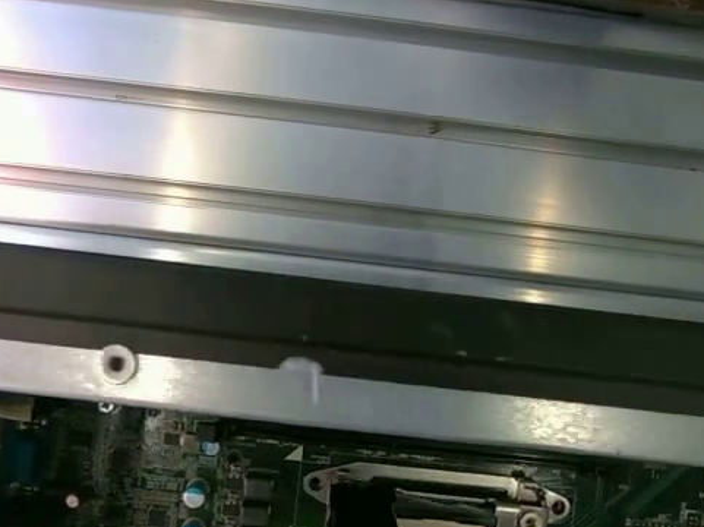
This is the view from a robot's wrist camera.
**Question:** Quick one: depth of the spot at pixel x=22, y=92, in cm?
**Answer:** 23.9 cm.

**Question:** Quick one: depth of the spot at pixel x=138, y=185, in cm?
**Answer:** 24.3 cm.

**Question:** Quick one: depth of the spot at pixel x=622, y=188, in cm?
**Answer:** 25.7 cm.

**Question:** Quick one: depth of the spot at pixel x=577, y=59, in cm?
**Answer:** 25.9 cm.

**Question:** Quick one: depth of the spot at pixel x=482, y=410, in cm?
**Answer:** 7.3 cm.

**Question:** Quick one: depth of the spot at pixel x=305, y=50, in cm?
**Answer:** 24.9 cm.

